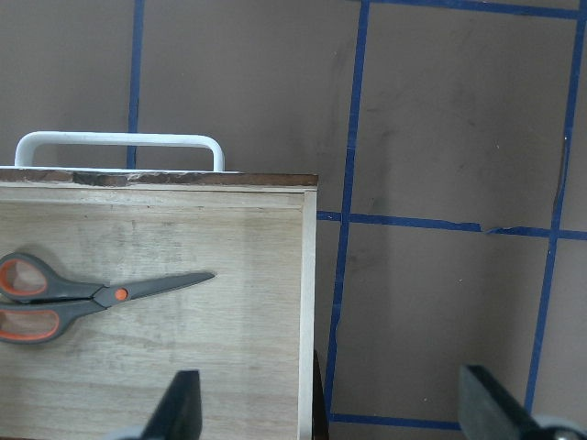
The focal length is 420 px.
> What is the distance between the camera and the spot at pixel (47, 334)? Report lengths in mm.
About 358 mm.
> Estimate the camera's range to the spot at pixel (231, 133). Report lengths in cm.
About 46.9 cm.
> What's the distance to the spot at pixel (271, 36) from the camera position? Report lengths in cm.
About 45.9 cm.
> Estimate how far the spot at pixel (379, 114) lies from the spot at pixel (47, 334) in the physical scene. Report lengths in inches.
About 15.2 in.
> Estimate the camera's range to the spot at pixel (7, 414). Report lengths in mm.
About 364 mm.
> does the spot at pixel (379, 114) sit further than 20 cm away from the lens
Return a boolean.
True
